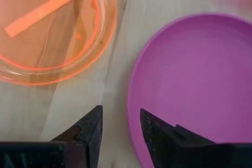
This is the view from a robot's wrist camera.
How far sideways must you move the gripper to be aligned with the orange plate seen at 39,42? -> 7.8cm left
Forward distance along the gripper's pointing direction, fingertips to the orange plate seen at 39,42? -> 6.2cm
